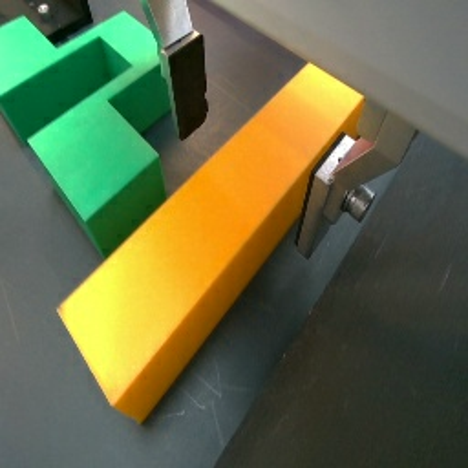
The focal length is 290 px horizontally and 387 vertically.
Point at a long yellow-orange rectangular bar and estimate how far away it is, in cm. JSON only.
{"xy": [141, 315], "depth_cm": 10.6}
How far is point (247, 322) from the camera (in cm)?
14.3
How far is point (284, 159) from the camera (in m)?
0.140
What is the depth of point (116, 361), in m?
0.099
